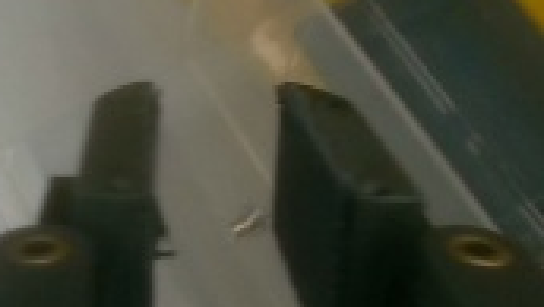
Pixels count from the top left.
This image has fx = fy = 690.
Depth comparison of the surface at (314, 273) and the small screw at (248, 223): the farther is the small screw at (248, 223).
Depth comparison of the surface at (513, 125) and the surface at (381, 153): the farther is the surface at (513, 125).
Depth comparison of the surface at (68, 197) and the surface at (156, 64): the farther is the surface at (156, 64).
